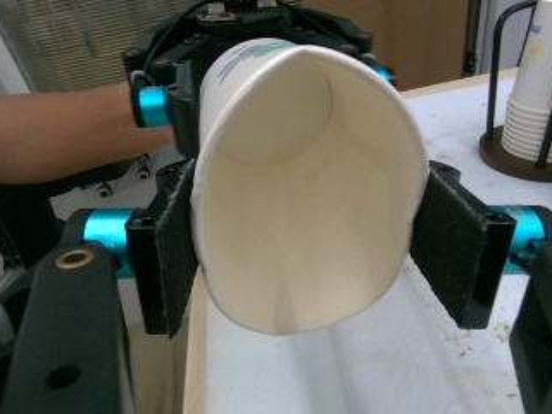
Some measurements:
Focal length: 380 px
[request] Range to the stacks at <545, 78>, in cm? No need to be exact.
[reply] around 29 cm
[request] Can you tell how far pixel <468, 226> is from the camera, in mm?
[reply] around 79 mm
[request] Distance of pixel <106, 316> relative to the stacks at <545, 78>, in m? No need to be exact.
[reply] around 0.35 m
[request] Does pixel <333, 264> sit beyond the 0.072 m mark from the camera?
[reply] yes
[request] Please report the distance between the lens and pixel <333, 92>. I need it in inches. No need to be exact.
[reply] around 5 in
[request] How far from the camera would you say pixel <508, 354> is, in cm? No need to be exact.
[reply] around 20 cm
